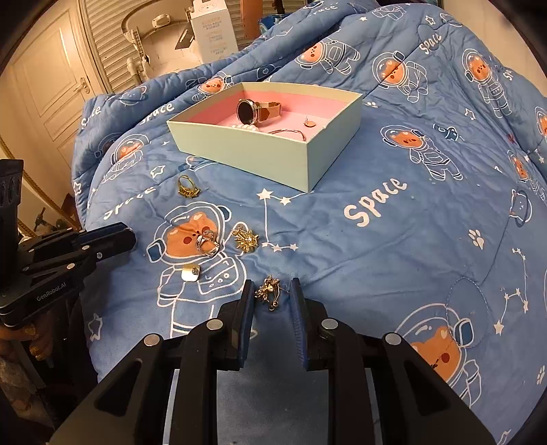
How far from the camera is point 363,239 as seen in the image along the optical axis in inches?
5.42

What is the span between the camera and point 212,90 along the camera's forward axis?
1.040 feet

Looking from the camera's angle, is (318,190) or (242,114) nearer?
(318,190)

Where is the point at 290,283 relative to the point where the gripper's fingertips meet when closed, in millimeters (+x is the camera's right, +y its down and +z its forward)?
(9, -6, -8)

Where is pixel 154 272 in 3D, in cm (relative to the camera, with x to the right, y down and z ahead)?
(-9.1, 3.2, 14.0)

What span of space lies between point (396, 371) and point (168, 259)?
0.158 metres

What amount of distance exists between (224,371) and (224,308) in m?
0.041

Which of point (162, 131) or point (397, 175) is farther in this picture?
point (162, 131)

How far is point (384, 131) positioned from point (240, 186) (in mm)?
197

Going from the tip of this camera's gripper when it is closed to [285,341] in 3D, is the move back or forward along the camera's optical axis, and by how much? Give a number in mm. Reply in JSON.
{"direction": "back", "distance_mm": 24}

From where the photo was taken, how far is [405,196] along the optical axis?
154 millimetres

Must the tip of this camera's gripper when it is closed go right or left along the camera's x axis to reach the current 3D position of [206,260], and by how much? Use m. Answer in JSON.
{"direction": "left", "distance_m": 0.049}

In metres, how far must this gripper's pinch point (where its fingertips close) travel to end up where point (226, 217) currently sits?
0.070

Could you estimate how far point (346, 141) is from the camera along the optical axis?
0.662 feet

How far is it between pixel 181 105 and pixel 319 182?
30.4 cm

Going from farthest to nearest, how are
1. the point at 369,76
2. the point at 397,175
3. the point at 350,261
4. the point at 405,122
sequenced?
the point at 369,76
the point at 405,122
the point at 397,175
the point at 350,261

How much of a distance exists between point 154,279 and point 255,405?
0.111 meters

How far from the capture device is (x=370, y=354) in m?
0.061

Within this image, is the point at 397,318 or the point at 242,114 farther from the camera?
the point at 242,114

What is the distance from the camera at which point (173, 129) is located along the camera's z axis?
8.63 inches

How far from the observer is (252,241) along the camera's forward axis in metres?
0.148

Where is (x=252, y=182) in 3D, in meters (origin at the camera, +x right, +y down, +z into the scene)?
(-0.019, -0.044, 0.188)

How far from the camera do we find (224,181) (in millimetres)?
194

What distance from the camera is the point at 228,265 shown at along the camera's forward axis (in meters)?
0.140

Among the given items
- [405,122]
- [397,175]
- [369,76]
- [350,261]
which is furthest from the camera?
[369,76]

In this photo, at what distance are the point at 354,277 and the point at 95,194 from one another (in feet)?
1.131

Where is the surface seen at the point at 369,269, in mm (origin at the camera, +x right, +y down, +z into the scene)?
(62, 25, 124)
